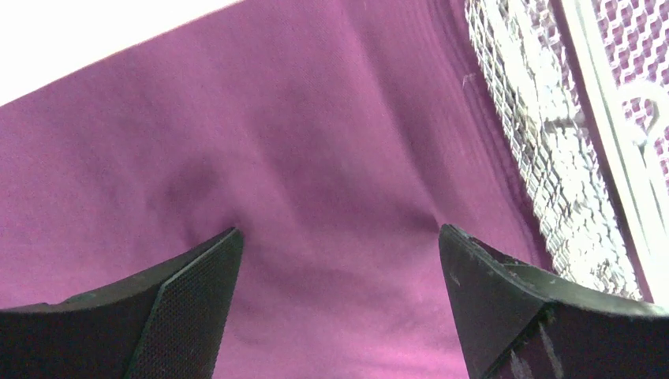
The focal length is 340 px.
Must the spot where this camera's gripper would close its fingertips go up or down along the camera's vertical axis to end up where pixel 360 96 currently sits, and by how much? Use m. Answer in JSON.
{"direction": "up", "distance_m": 0.057}

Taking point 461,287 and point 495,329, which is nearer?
point 495,329

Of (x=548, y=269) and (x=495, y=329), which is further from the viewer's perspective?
(x=548, y=269)

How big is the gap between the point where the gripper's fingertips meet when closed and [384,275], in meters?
0.034

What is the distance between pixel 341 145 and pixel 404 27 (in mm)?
54

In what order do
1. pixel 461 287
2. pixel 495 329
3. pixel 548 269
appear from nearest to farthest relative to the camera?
pixel 495 329 < pixel 461 287 < pixel 548 269

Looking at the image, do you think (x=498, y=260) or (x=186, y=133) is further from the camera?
(x=186, y=133)

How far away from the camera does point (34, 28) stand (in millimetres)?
131

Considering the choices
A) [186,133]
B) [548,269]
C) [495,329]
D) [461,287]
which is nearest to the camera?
[495,329]

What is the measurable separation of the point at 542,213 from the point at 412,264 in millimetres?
60

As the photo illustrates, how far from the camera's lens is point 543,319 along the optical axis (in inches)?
2.83

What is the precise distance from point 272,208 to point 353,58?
72mm

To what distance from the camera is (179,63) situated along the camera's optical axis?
13.6 cm

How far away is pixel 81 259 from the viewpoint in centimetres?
15.2

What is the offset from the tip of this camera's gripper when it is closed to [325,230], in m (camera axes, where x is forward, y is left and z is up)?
(0.006, 0.005, 0.000)

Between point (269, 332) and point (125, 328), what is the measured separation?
0.344 ft

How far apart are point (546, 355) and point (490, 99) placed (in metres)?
0.105

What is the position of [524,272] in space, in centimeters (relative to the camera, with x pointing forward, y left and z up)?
(9.2, -5.1, -2.3)

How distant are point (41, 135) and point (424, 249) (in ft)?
0.559

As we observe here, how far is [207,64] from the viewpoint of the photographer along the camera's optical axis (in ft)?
0.448

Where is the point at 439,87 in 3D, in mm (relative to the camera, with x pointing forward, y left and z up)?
(144, -43, 42)

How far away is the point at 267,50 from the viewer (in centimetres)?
13.7

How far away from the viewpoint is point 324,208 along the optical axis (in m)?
0.152

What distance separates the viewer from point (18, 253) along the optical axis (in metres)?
0.150

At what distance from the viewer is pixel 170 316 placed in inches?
3.43

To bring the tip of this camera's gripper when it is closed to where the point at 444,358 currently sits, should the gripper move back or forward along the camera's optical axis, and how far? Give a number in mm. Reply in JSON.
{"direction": "forward", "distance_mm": 25}

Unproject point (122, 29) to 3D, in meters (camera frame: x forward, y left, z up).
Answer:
(0.132, 0.083, 0.062)
